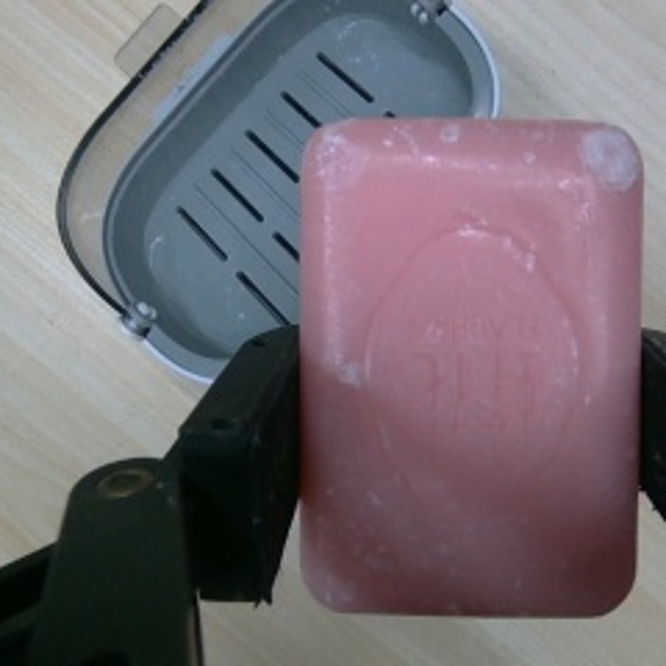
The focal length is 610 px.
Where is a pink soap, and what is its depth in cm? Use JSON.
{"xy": [473, 215], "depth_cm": 8.4}
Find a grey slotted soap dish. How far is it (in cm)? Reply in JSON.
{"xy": [178, 201], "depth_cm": 19.5}
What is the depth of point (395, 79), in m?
0.186
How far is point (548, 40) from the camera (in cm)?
21.3
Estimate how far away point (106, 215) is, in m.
0.184
